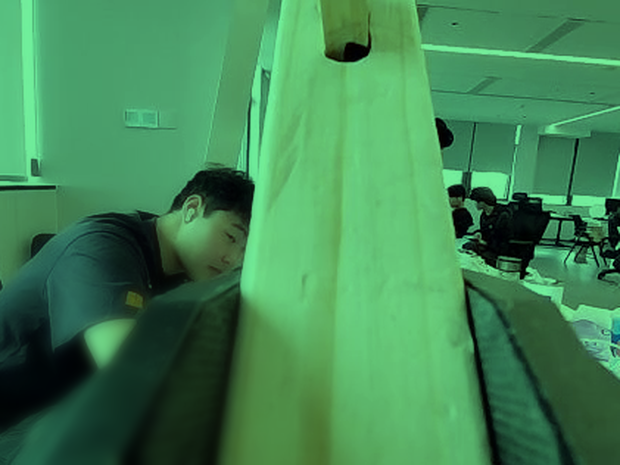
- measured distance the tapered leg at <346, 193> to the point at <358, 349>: 1.2 inches
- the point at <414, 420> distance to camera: 2.6 inches
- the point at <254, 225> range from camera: 3.5 inches
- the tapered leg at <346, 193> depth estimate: 3.5 inches
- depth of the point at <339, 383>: 2.8 inches
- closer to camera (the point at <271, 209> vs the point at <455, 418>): the point at <455, 418>
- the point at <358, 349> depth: 2.9 inches
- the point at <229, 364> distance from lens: 3.0 inches
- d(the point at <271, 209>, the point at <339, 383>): 1.4 inches
